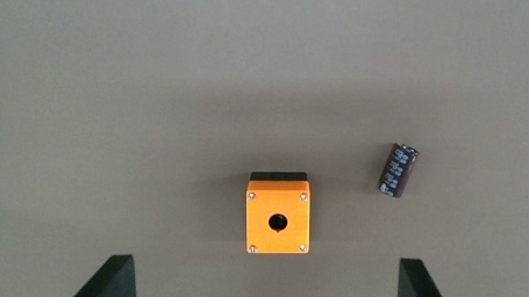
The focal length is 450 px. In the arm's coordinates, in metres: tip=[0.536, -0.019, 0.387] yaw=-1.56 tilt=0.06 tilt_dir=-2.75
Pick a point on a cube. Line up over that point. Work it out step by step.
Cube: pixel (276, 218)
Going straight down, the gripper lands at: (281, 101)
Gap right in the picture ≈ -0.008 m
Gap up in the picture ≈ -0.133 m
Picture right, in the arm's axes = (cos(yaw), sin(yaw)) = (cos(-1.56), sin(-1.56)) = (0.011, -1.000)
Picture up, in the arm's axes = (-sin(yaw), cos(yaw)) = (1.000, 0.011)
Move = gap right * picture right + gap up * picture up = -0.008 * (0.011, -1.000) + (-0.133) * (1.000, 0.011) = (-0.133, 0.007) m
New position = tip + move = (0.536, -0.019) + (-0.133, 0.007) = (0.403, -0.012) m
Length of the move = sqrt((-0.133)^2 + 0.007^2) = 0.133 m
Lined up before moving (within 0.02 m)? 0.133 >= 0.02, so no
